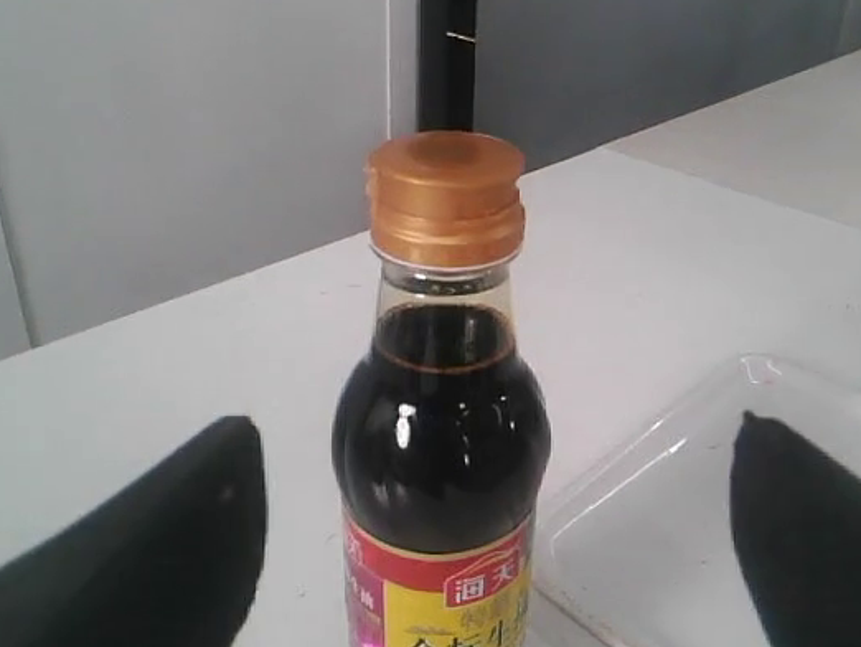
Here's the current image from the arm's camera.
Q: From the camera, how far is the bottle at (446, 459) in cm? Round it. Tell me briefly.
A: 22 centimetres or so.
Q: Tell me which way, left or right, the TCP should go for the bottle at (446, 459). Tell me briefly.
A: Left, that's it.
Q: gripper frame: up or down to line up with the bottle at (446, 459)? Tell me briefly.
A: Go down.
